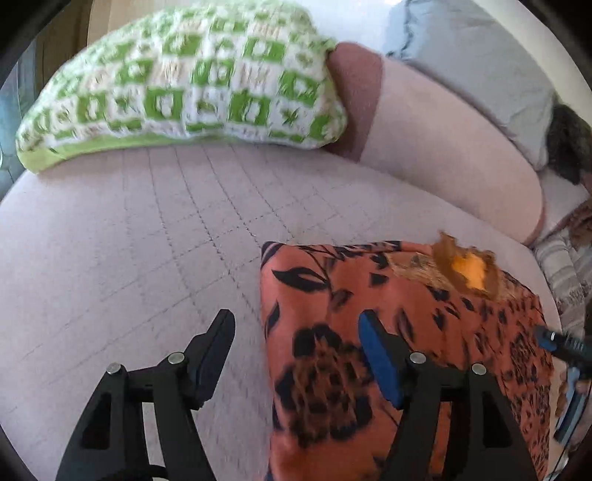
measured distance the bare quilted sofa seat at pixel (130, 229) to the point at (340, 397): 21.6 centimeters.
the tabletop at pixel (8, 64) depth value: Not in view.
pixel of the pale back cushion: (444, 148)
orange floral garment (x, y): (389, 318)
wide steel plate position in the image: Can't see any wide steel plate.
